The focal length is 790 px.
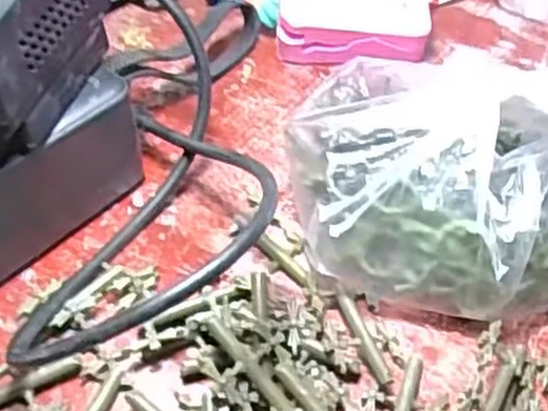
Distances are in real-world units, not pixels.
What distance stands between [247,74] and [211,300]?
13.6cm

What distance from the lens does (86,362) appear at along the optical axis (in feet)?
0.895

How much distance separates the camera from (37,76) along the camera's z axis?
0.860 ft

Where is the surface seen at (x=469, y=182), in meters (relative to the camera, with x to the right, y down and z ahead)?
(0.065, -0.008, 0.257)

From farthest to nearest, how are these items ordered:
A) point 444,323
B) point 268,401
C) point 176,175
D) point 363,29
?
1. point 363,29
2. point 176,175
3. point 444,323
4. point 268,401

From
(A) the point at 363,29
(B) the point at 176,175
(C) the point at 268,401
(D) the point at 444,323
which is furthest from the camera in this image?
(A) the point at 363,29

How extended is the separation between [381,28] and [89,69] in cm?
14.0

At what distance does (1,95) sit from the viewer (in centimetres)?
24.5

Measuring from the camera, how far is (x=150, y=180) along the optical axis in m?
0.332

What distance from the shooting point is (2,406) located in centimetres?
26.6

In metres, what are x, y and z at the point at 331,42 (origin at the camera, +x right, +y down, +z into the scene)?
(0.027, -0.076, 0.367)

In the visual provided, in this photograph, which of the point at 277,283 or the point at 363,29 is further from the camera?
the point at 363,29

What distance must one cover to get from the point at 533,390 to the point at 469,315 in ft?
0.111

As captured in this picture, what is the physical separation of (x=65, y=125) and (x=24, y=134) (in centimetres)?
2.1

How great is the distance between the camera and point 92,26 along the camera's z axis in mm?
288

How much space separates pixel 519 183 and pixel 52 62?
0.161 metres

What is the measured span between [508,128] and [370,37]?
109 millimetres

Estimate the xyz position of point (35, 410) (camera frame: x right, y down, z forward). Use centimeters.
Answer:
(-7.6, 6.6, 26.3)

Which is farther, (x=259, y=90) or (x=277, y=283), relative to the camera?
(x=259, y=90)

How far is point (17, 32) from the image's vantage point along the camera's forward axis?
24.8 cm

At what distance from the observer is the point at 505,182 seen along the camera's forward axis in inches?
10.49

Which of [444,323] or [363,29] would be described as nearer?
[444,323]

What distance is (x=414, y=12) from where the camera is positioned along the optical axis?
0.372 metres
